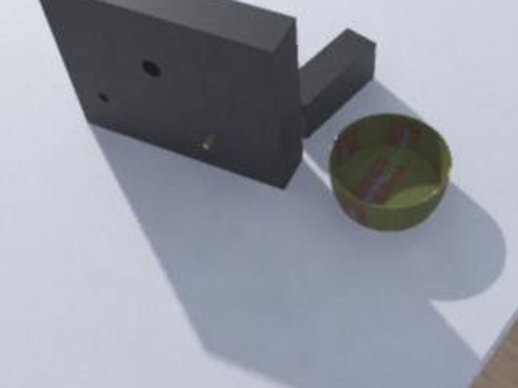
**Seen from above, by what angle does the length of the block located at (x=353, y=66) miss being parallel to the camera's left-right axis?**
about 48 deg

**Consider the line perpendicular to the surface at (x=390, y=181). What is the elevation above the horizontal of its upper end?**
about 90 deg

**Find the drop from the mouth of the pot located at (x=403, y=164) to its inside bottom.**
about 3.8 cm

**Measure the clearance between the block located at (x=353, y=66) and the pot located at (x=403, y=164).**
about 4.0 cm

